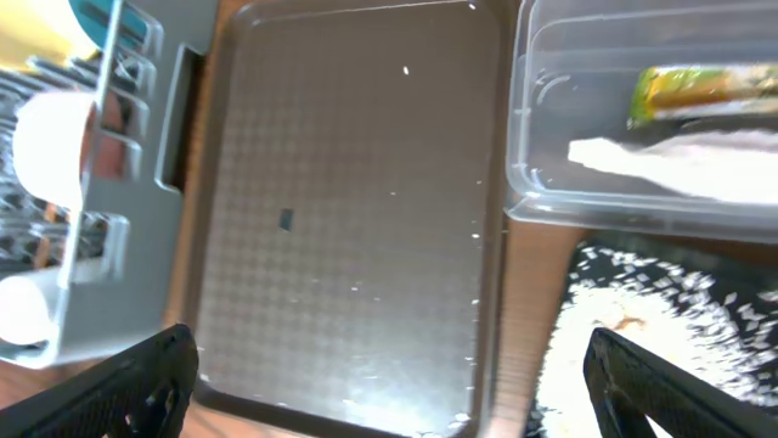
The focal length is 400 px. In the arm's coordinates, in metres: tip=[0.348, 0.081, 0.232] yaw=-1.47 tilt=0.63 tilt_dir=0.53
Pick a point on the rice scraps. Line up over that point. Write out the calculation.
Rice scraps: pixel (632, 329)
Spot straight below the gripper: (471, 300)
Offset right in the image ~ 0.114 m
Offset up in the image ~ -0.018 m
Image right, in the arm's axes = (cos(yaw), sin(yaw)) = (cos(-1.47), sin(-1.47)) = (0.101, -0.995)
Image up, in the arm's axes = (-sin(yaw), cos(yaw)) = (0.995, 0.101)
Move = offset right * image right + offset up * image up = 0.114 * (0.101, -0.995) + (-0.018) * (0.995, 0.101) = (-0.006, -0.115) m
Target = tip + move = (0.348, 0.081) + (-0.006, -0.115) = (0.342, -0.034) m
Length of the move = sqrt((-0.006)**2 + (-0.115)**2) = 0.115 m
Lined up before moving (within 0.02 m)? 0.115 >= 0.02, so no
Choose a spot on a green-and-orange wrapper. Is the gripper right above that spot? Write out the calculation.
Green-and-orange wrapper: pixel (687, 90)
Spot straight below the gripper: (471, 300)
Offset right in the image ~ 0.152 m
Offset up in the image ~ 0.146 m
Image right, in the arm's axes = (cos(yaw), sin(yaw)) = (cos(-1.47), sin(-1.47)) = (0.101, -0.995)
Image up, in the arm's axes = (-sin(yaw), cos(yaw)) = (0.995, 0.101)
Move = offset right * image right + offset up * image up = 0.152 * (0.101, -0.995) + 0.146 * (0.995, 0.101) = (0.161, -0.136) m
Target = tip + move = (0.348, 0.081) + (0.161, -0.136) = (0.509, -0.055) m
Length of the move = sqrt(0.161**2 + (-0.136)**2) = 0.211 m
Lined up (within 0.02 m)? 0.211 >= 0.02, so no
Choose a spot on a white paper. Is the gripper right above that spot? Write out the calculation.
White paper: pixel (693, 164)
Spot straight below the gripper: (471, 300)
Offset right in the image ~ 0.149 m
Offset up in the image ~ 0.093 m
Image right, in the arm's axes = (cos(yaw), sin(yaw)) = (cos(-1.47), sin(-1.47)) = (0.101, -0.995)
Image up, in the arm's axes = (-sin(yaw), cos(yaw)) = (0.995, 0.101)
Move = offset right * image right + offset up * image up = 0.149 * (0.101, -0.995) + 0.093 * (0.995, 0.101) = (0.108, -0.139) m
Target = tip + move = (0.348, 0.081) + (0.108, -0.139) = (0.456, -0.058) m
Length of the move = sqrt(0.108**2 + (-0.139)**2) = 0.176 m
Lined up (within 0.02 m)? 0.176 >= 0.02, so no
